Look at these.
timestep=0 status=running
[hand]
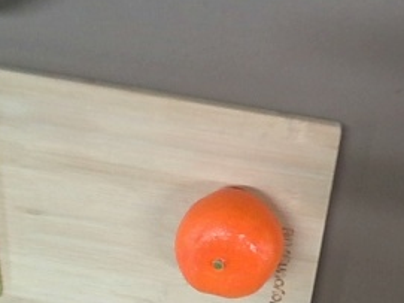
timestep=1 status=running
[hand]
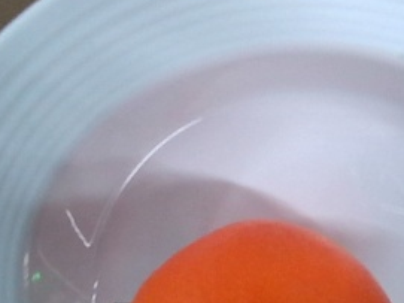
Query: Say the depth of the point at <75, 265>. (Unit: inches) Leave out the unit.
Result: 7.3
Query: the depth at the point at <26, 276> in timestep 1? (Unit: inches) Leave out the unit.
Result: 7.2
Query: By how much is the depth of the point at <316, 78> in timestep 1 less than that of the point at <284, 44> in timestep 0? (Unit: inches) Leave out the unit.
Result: 9.9
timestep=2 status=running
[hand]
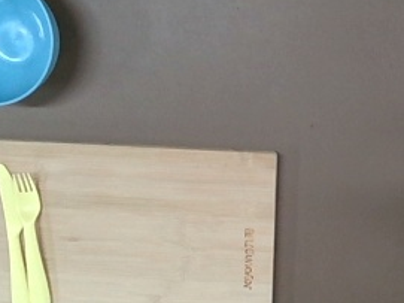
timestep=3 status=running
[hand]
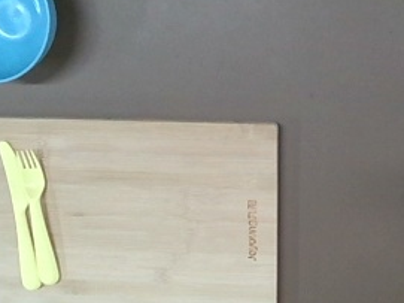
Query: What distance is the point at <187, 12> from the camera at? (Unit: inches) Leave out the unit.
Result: 24.4
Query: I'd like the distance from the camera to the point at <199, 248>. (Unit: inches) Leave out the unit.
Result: 26.0
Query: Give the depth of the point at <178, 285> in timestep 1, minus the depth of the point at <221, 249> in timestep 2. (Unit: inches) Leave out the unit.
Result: -20.1
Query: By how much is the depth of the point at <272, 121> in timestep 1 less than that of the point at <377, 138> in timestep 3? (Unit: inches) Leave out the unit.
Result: 17.4
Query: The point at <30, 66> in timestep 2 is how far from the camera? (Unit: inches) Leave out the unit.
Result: 25.4
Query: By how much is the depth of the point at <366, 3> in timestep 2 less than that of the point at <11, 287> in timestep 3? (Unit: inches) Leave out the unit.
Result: 5.6
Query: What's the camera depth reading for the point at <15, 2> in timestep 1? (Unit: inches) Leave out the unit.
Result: 6.7
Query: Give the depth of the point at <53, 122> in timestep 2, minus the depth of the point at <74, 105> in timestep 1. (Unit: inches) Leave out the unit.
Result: 20.1
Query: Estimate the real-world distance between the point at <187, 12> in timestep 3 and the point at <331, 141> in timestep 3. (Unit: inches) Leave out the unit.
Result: 8.1
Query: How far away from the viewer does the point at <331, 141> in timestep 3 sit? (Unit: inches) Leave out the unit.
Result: 24.1
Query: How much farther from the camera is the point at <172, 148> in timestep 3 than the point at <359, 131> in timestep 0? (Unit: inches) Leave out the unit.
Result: 9.0
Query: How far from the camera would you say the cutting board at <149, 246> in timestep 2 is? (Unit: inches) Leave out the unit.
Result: 26.0
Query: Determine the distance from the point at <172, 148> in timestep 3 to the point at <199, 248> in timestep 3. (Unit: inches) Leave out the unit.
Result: 4.6
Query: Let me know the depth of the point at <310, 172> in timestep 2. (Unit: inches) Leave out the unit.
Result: 24.5
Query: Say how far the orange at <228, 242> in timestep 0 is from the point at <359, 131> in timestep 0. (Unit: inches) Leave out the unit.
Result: 4.9
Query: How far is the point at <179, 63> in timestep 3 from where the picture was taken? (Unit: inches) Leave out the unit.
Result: 24.9
